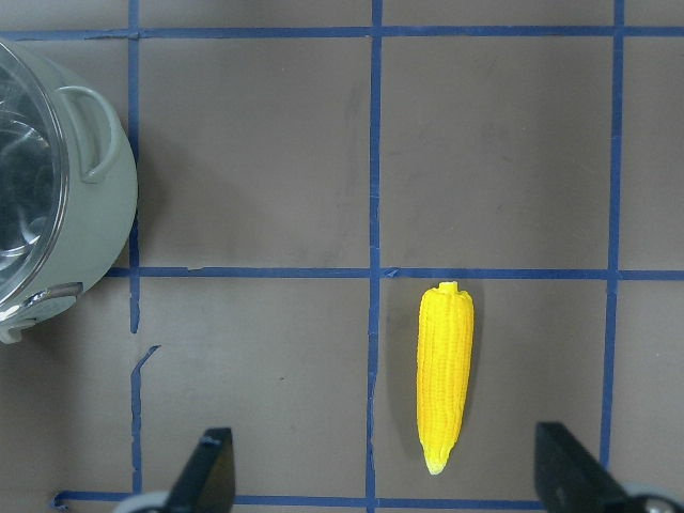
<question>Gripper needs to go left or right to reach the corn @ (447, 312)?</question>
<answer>My answer: right.</answer>
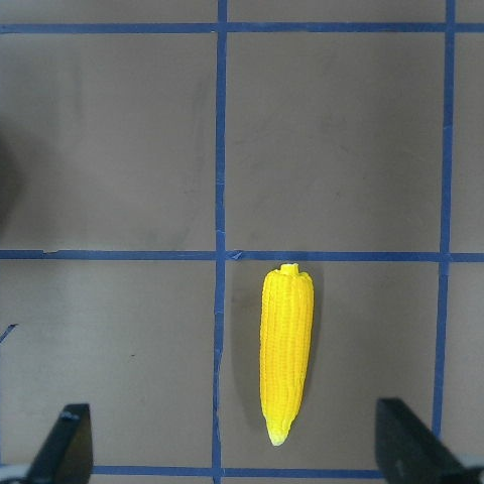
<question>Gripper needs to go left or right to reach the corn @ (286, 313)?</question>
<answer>My answer: right.</answer>
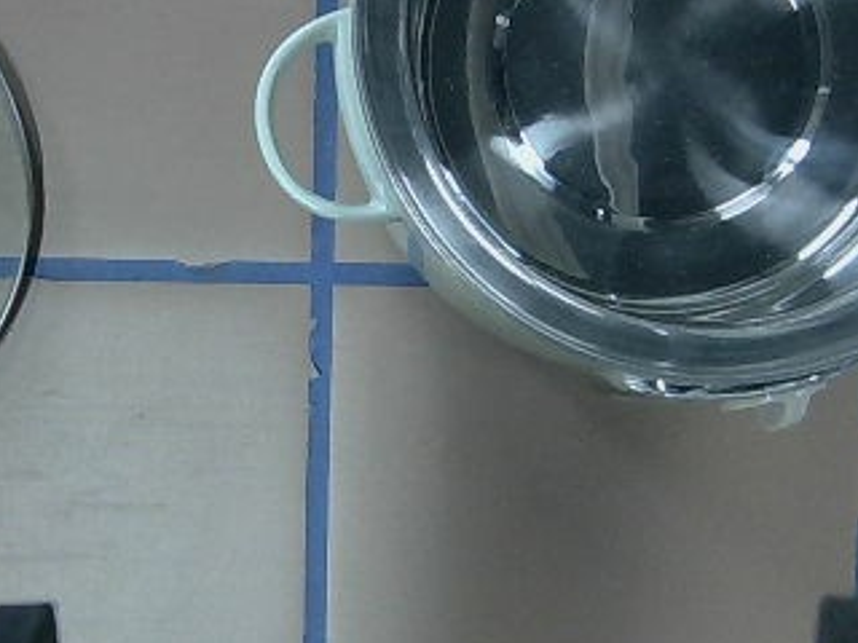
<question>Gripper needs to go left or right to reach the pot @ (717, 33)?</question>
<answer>My answer: right.</answer>
